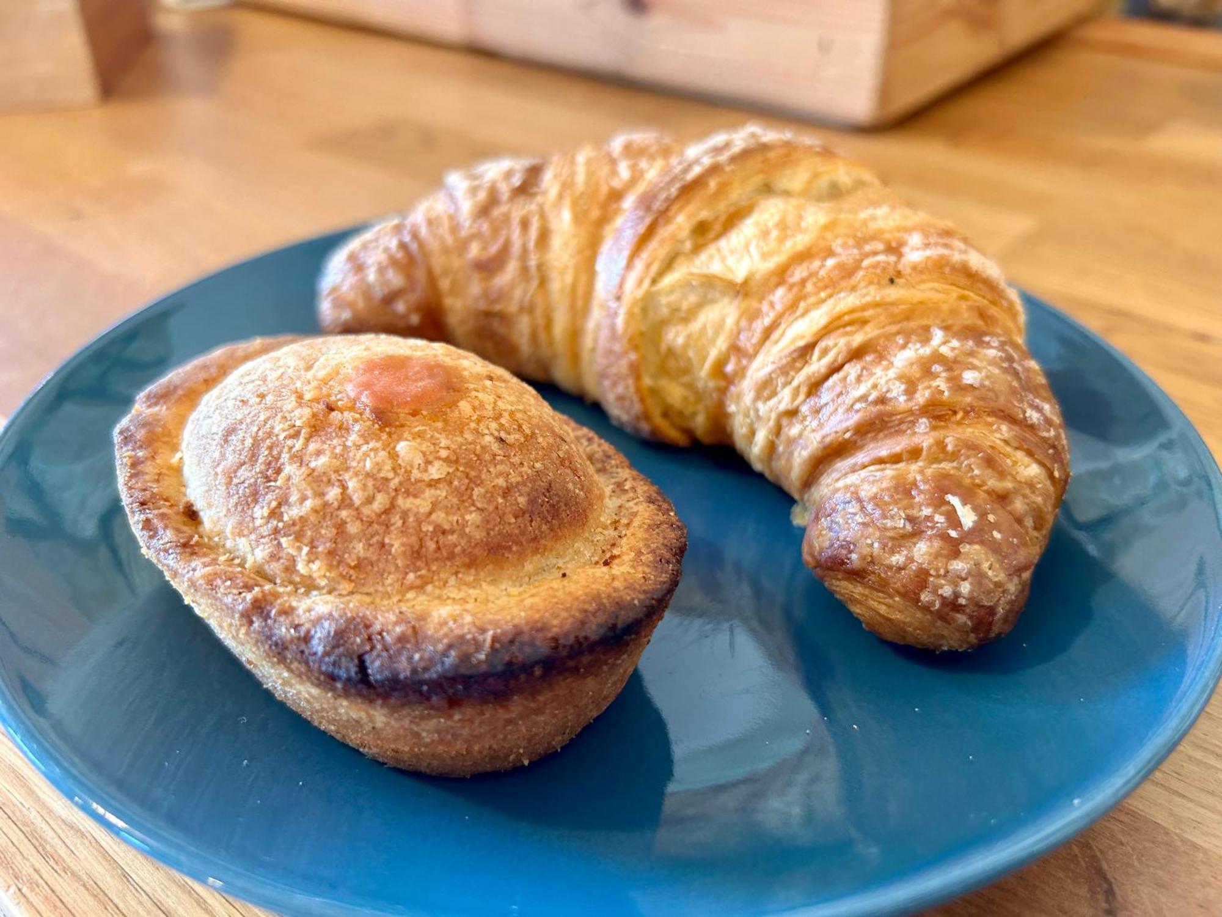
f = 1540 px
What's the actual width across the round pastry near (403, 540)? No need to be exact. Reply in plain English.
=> A grasp on the round pastry near (403, 540) requires a jaw opening of about 0.06 m.
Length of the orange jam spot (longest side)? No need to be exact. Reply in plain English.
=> Along its longest axis, the orange jam spot measures 0.02 m.
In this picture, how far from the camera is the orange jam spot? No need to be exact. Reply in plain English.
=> The camera is separated from the orange jam spot by 0.24 m.
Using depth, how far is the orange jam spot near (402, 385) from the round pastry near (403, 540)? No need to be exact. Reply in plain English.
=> The round pastry near (403, 540) lies at a distance from the orange jam spot near (402, 385) of about 0.03 m.
